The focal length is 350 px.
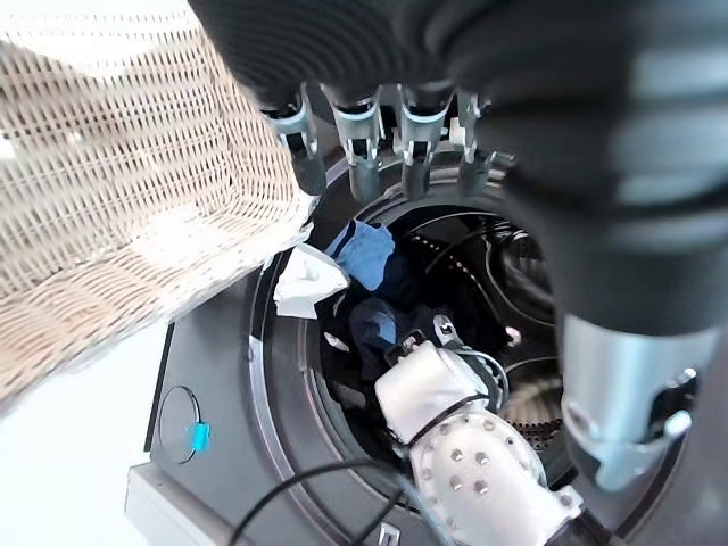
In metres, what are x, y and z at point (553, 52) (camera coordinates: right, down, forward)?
(0.023, -0.030, 0.046)

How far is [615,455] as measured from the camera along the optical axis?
0.08 m

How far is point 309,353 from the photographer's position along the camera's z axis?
1.586 ft

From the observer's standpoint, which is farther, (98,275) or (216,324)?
(216,324)

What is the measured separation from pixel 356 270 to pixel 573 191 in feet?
1.17

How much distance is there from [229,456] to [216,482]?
0.158 ft

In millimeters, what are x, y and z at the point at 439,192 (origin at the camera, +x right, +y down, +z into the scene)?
(75, -113, 406)

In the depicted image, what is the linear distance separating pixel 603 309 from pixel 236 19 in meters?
0.08

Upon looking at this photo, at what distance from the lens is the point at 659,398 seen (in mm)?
70

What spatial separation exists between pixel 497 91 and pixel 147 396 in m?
0.72

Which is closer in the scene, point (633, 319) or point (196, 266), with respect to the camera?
point (633, 319)

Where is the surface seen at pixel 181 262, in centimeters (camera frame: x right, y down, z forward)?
(-15.1, -2.4, 28.5)

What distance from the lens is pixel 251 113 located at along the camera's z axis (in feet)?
1.02

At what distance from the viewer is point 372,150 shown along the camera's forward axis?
0.515 feet

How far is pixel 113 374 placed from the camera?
570mm

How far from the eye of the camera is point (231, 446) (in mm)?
514

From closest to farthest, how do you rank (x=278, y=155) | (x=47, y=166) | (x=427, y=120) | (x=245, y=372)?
(x=427, y=120)
(x=47, y=166)
(x=278, y=155)
(x=245, y=372)

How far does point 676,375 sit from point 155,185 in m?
0.34

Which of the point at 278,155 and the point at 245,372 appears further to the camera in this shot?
the point at 245,372

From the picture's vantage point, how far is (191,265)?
285 mm

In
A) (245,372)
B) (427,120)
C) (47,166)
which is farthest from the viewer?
(245,372)

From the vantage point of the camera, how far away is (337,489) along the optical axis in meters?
0.44

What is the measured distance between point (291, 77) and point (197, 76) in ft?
0.93
